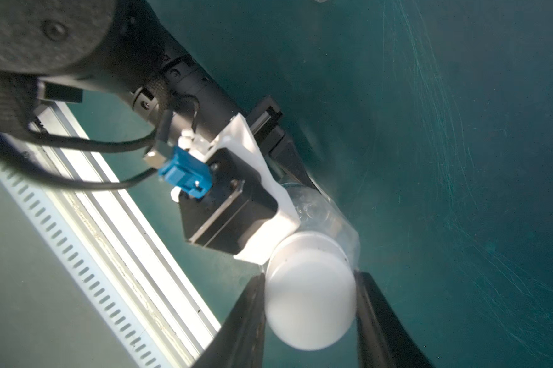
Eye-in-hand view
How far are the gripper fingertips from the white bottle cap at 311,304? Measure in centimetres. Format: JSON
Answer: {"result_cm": 1.0}
